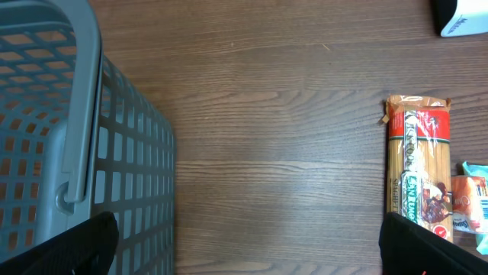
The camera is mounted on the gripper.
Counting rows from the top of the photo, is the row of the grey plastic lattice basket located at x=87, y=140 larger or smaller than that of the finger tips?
smaller
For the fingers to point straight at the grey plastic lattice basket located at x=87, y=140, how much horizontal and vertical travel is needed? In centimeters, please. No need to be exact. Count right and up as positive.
-10, 0
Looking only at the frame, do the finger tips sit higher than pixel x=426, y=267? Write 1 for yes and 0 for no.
1
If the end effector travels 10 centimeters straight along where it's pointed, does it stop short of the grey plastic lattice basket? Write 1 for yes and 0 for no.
0
